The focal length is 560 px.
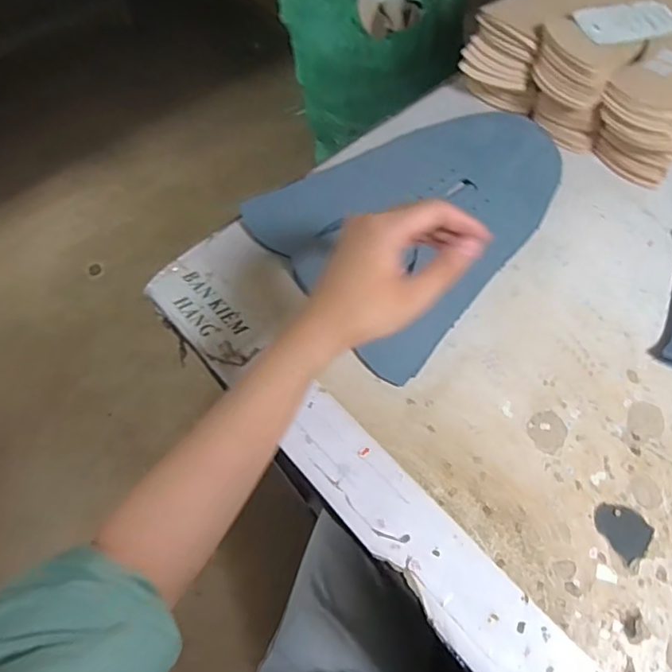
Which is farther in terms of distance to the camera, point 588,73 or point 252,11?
point 252,11

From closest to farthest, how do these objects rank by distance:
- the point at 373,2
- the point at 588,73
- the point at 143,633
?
the point at 143,633 → the point at 588,73 → the point at 373,2

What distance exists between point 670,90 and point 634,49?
66mm

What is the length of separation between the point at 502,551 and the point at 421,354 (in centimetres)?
16.6

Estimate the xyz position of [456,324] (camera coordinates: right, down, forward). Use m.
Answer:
(0.105, -0.009, 0.467)

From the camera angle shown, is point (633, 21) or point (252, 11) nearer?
point (633, 21)

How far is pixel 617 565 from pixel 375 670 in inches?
10.60

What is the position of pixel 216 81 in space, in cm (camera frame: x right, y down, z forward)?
(-41.7, -92.4, 213.5)

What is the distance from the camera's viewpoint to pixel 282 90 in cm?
207.6

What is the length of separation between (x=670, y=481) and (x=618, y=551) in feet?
0.23

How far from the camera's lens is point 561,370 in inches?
17.35

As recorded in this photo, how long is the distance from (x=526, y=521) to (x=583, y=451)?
7.3cm

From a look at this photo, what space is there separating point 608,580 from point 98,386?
1.55 meters

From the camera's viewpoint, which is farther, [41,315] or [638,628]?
[41,315]

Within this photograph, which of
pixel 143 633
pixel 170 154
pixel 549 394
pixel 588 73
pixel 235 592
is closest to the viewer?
pixel 143 633

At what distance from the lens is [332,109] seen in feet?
4.00

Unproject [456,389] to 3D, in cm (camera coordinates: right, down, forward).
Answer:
(10.0, 4.4, 44.2)

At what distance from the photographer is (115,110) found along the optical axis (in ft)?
6.89

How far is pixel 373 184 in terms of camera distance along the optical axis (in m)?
0.55

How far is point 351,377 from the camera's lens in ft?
1.50

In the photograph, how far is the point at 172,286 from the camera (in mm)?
515

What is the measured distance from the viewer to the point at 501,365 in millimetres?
448

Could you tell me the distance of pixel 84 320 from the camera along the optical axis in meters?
1.64
